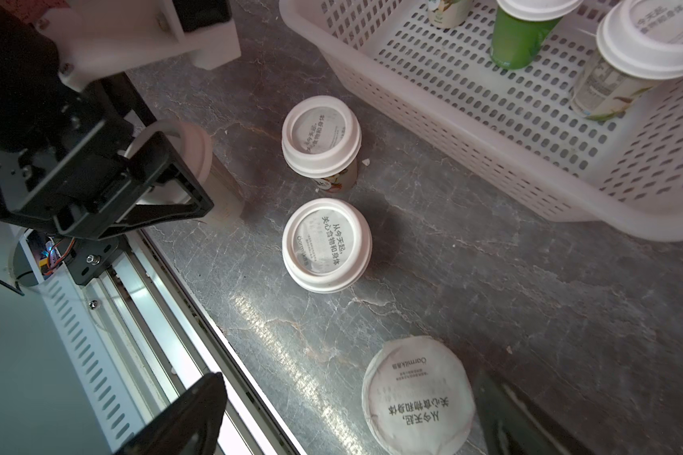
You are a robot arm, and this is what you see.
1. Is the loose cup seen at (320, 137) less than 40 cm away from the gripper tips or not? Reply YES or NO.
YES
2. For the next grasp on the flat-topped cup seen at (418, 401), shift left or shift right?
Right
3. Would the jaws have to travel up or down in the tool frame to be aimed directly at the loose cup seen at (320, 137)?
Up
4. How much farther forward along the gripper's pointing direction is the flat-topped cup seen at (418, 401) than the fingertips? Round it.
Approx. 2 in
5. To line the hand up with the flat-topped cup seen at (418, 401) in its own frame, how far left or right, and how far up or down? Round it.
2 in to the right, 3 in down
